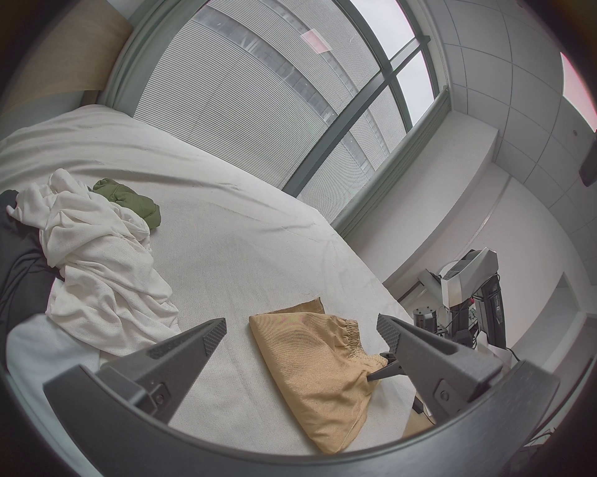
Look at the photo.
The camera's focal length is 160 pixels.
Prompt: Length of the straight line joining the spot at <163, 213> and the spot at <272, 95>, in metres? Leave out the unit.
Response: 1.139

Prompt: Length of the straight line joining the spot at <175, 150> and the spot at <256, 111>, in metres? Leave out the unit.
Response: 0.681

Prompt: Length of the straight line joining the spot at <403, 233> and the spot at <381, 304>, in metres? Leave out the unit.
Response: 1.409

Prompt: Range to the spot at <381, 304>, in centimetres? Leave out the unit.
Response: 71.4

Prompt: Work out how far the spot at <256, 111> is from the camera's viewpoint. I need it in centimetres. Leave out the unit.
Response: 93.2

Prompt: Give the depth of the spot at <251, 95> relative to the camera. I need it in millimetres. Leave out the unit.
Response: 837

